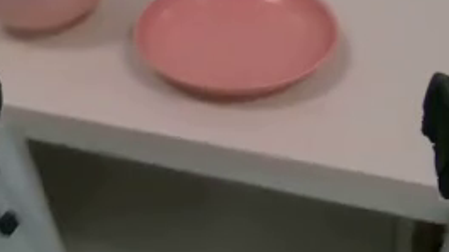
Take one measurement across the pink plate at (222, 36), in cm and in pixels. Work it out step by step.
Real size ≈ 16.8 cm
Edge pixels: (135, 36), (335, 36)
Size in the image = 335 - 135 = 200 px
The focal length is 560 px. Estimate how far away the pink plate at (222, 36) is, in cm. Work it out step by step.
Distance from the camera = focal length × real size / size in the image = 560 × 16.8 / 200 = 47.0 cm
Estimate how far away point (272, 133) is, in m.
0.404
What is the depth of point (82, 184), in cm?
84.0
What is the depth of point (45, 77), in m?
0.472
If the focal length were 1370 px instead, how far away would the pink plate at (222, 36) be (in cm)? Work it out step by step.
Distance from the camera = focal length × real size / size in the image = 1370 × 16.8 / 200 = 115.1 cm
